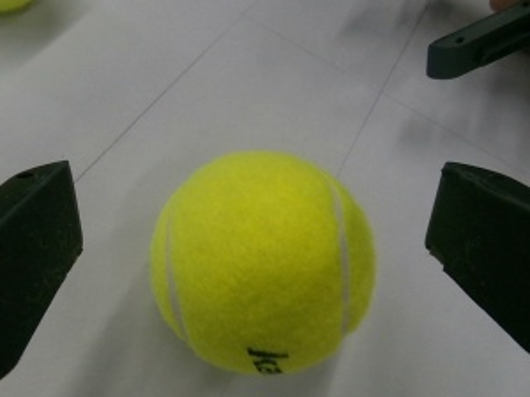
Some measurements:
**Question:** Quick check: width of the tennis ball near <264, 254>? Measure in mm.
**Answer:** 60 mm.

